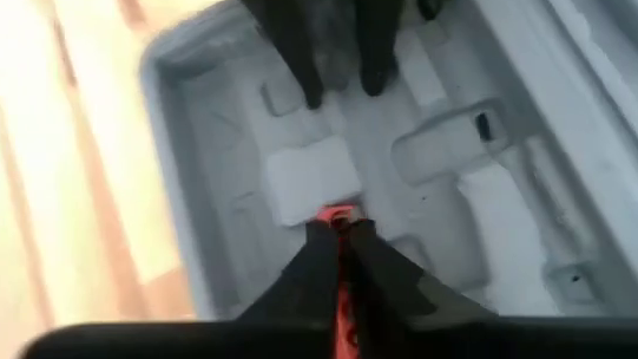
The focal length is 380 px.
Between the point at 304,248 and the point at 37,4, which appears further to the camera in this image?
the point at 37,4

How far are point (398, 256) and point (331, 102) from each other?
7.4cm

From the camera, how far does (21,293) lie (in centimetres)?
15.9

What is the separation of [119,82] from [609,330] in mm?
184

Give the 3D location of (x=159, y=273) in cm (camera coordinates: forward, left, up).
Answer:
(14.5, 6.1, -3.6)

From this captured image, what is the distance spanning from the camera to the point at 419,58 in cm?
13.8

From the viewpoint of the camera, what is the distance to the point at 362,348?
8.6 centimetres

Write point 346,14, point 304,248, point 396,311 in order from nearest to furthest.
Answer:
point 396,311 < point 304,248 < point 346,14

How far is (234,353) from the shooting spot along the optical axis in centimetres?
3.5

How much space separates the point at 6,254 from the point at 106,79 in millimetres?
89

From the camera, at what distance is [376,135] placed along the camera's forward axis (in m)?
0.14

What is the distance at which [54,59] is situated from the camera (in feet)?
0.59

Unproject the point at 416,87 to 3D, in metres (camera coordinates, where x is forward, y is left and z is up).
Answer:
(0.137, -0.035, 0.033)

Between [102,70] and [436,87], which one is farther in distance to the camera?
[102,70]

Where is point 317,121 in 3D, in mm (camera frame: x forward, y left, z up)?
(140, 1, 21)

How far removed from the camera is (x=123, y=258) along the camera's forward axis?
15.0 centimetres

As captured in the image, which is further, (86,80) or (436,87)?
(86,80)

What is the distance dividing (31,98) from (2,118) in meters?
0.02

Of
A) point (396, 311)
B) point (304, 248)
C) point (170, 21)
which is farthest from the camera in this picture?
point (170, 21)

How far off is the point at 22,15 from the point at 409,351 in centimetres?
23.9

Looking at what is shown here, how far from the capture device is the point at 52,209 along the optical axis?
0.16m

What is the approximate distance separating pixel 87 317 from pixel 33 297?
30mm

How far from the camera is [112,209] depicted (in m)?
0.15
